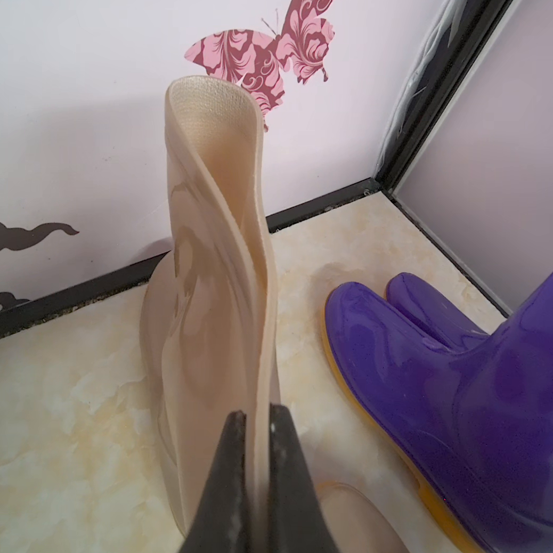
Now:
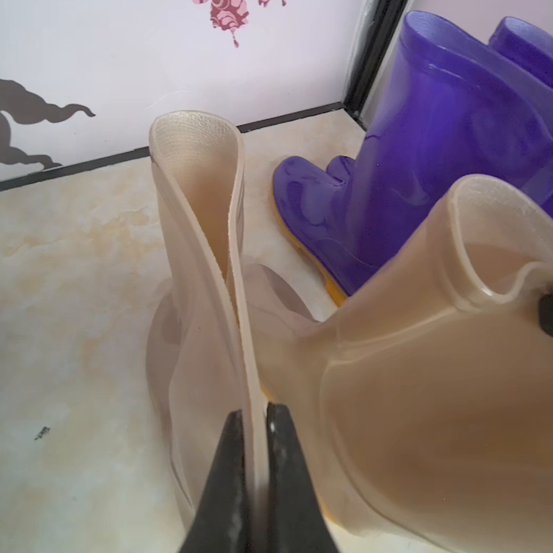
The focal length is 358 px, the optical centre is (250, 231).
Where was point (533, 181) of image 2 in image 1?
out of view
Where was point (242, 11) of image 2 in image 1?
[277, 91]
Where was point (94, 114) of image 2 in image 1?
[76, 231]
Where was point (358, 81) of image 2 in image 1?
[396, 157]
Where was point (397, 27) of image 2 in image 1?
[448, 102]
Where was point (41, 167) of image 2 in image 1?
out of view
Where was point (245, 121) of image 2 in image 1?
[267, 210]
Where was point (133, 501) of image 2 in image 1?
out of view
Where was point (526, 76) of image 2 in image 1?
out of view
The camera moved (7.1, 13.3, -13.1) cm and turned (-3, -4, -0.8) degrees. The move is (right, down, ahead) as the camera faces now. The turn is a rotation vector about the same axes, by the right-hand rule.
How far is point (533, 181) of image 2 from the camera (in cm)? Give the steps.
In image 1: out of view, so can't triangulate
Depth ≈ 24.6 cm
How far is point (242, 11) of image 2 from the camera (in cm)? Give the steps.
In image 1: (277, 91)
Lens distortion: small, but non-square pixels can throw off triangulation
Depth ≈ 51.6 cm
